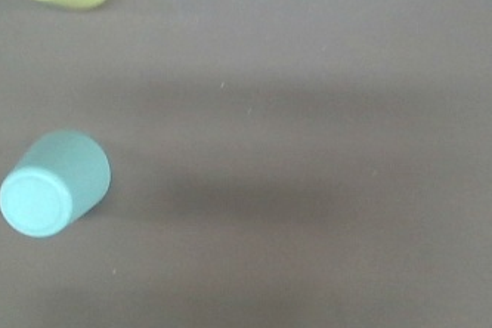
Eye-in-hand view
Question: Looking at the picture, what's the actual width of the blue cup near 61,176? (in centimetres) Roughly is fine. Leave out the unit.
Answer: 6

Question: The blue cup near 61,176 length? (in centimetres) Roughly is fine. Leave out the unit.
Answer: 10

